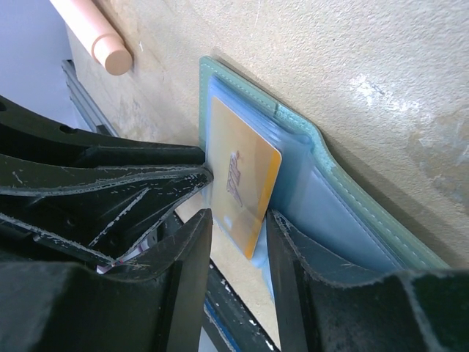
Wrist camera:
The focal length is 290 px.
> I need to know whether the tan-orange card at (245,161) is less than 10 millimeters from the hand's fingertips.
no
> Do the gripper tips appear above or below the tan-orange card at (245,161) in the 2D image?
below
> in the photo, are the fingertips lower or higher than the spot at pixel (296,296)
higher
